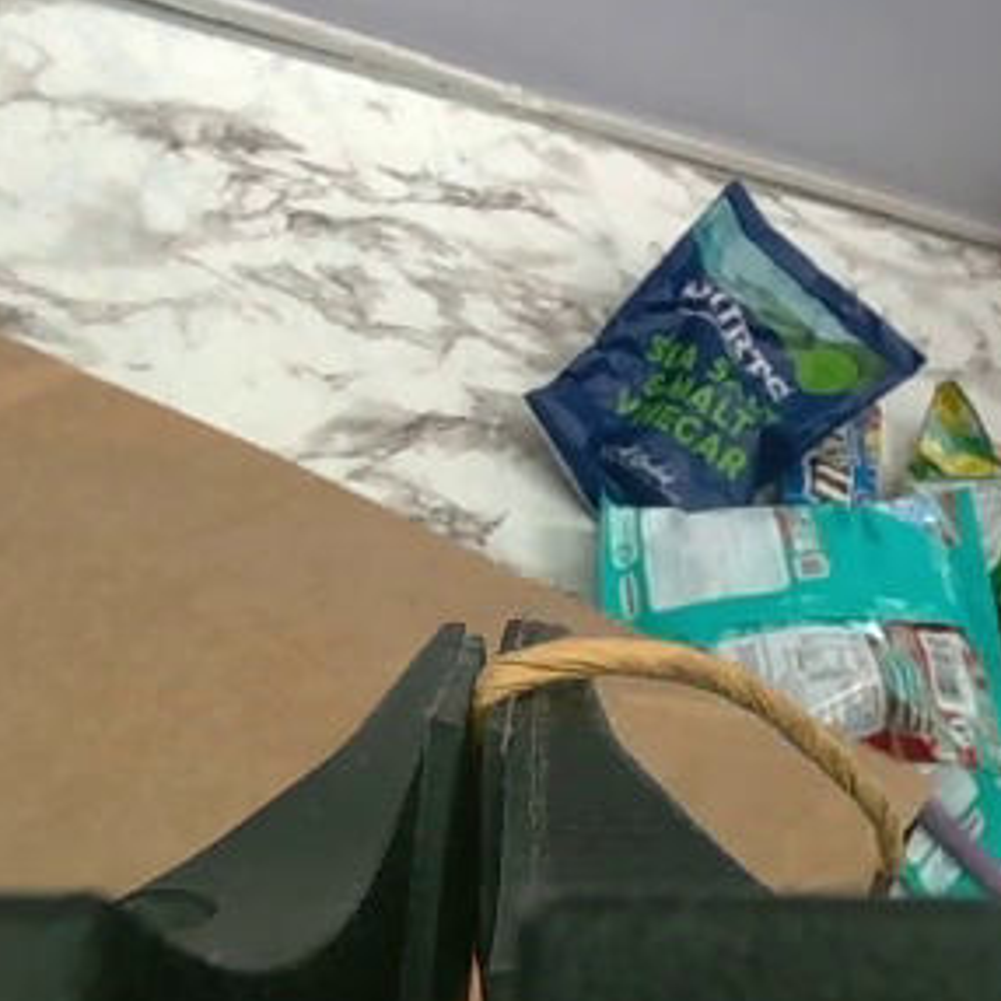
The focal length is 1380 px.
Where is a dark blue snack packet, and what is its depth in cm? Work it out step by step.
Location: (740, 351)
Opposite edges: (624, 301), (792, 464)
Size in the image = √((792 − 624)² + (464 − 301)²) = 234 px
Actual size ≈ 11.2 cm
Depth = focal length × actual size ÷ size in the image = 1380 × 11.2 ÷ 234 = 66.1 cm
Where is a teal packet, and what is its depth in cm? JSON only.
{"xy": [855, 607], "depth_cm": 55.3}
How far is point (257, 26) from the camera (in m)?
0.724
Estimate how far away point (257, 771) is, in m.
0.225
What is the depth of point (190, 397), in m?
0.559
